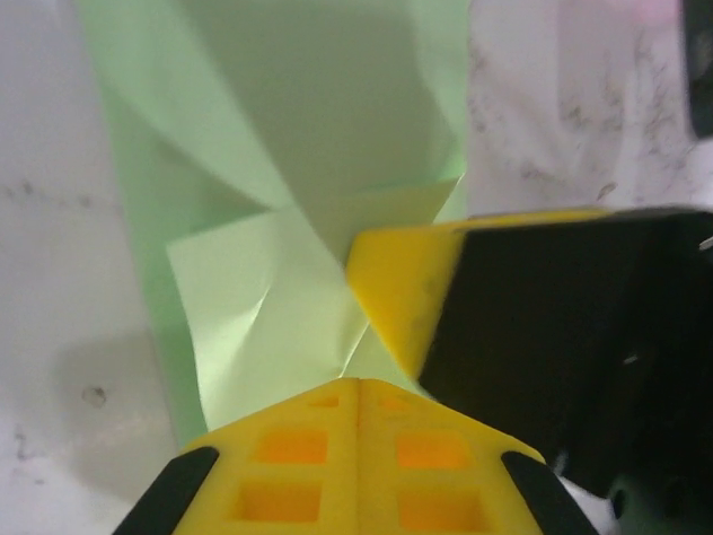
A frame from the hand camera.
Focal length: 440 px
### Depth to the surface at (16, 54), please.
~74 millimeters

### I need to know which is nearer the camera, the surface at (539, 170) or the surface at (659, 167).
the surface at (539, 170)

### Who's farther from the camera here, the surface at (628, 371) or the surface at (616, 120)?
the surface at (616, 120)

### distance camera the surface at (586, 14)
~157 millimeters

